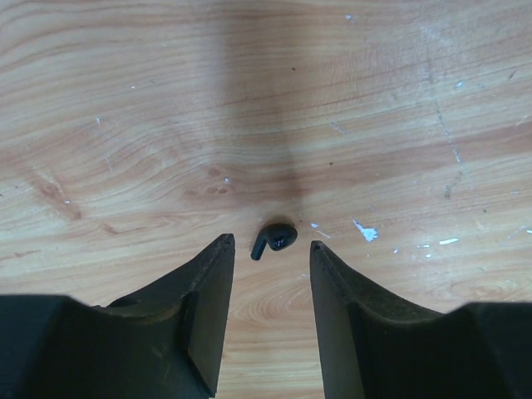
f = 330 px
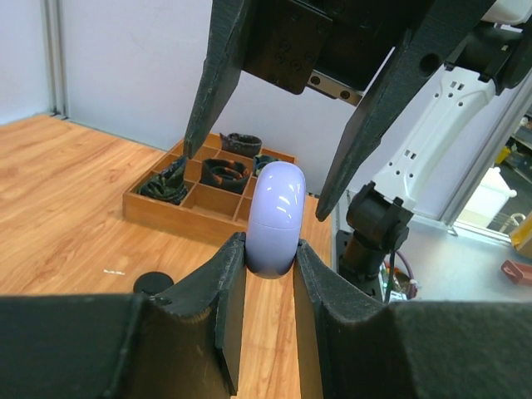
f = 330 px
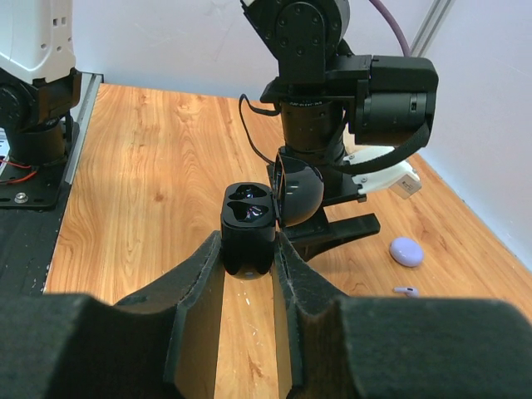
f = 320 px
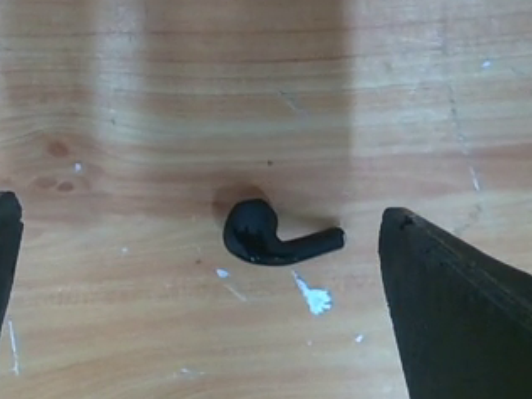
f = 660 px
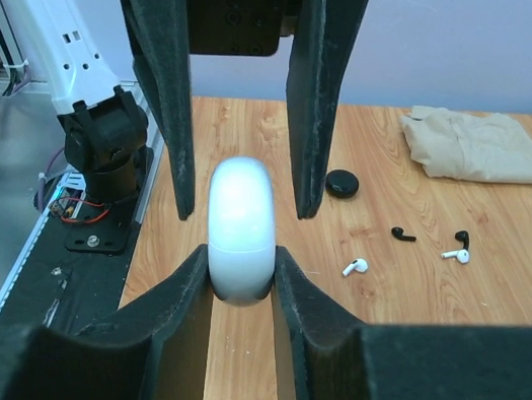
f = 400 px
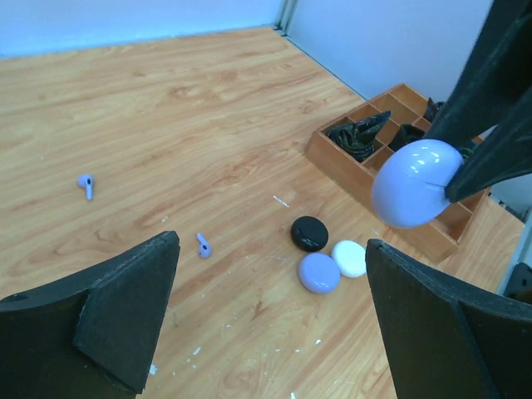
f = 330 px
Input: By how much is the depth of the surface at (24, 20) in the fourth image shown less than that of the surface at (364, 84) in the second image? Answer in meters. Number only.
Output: 0.043
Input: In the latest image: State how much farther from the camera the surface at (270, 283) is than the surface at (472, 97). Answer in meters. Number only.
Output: 0.210
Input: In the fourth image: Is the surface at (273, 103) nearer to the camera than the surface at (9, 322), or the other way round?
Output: surface at (273, 103)
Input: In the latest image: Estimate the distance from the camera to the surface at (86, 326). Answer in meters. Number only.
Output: 0.078
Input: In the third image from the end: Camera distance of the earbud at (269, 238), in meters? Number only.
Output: 0.182
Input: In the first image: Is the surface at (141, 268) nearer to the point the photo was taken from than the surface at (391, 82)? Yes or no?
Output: No
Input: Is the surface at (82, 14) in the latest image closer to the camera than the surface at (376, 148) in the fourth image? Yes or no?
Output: No
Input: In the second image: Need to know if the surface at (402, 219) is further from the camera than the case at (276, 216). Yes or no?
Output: Yes
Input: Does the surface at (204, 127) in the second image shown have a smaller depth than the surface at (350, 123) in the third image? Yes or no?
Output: Yes
